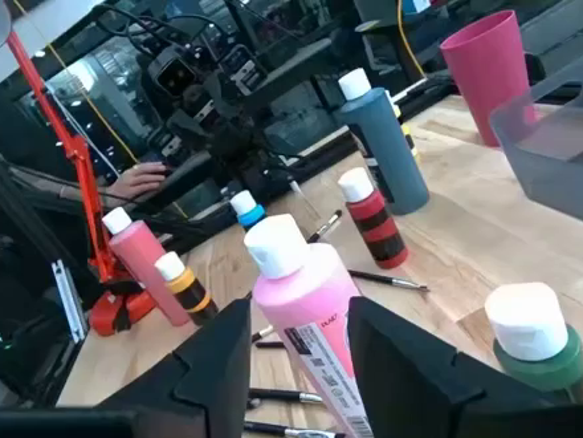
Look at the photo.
The distance from the camera to the white cap near column 524, row 307 is 6.8 inches.
The distance from the camera to the blue bottle near column 367, row 113 is 17.4 inches.
To aim the arm at the blue bottle near column 367, row 113, jog it 3.8 inches to the right and 0.9 inches up.
The side offset from the fingertips to the white cap near column 524, row 307 works out to 3.7 inches to the right.
